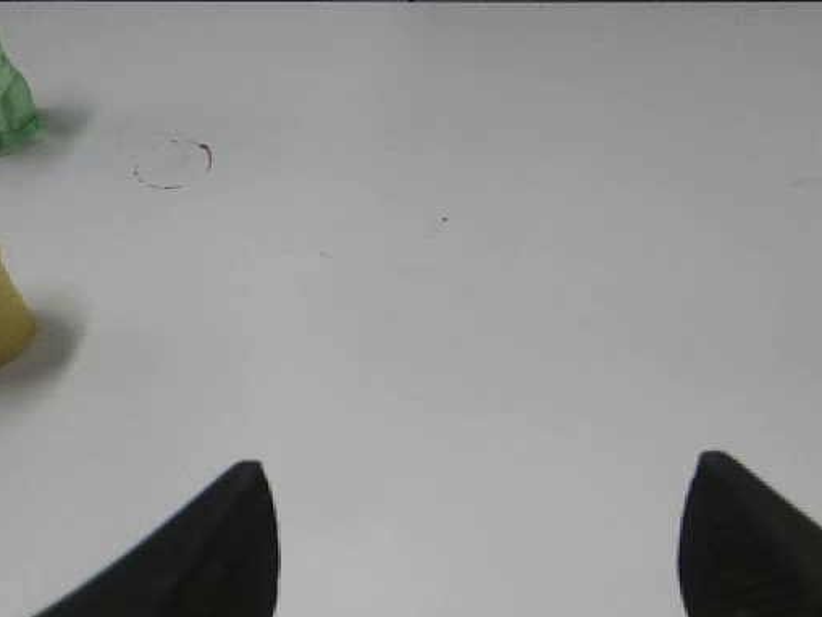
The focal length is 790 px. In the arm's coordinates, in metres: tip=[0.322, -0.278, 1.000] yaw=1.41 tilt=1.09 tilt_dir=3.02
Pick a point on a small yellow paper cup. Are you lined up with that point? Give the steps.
Small yellow paper cup: pixel (0, 318)
Spot straight below the gripper: below the picture
Error right in the picture ≈ -0.256 m
Error up in the picture ≈ 0.220 m
Picture right, in the arm's axes = (cos(yaw), sin(yaw)) = (cos(1.41), sin(1.41)) = (0.160, 0.987)
Picture up, in the arm's axes = (-sin(yaw), cos(yaw)) = (-0.987, 0.160)
Move = error right × picture right + error up × picture up = -0.256 × (0.160, 0.987) + 0.220 × (-0.987, 0.160) = (-0.258, -0.217) m
Goal = tip + move = (0.322, -0.278) + (-0.258, -0.217) = (0.064, -0.495) m
Length of the move = √((-0.258)² + (-0.217)²) = 0.337 m
Lined up (within 0.02 m)? 0.337 ≥ 0.02, so no
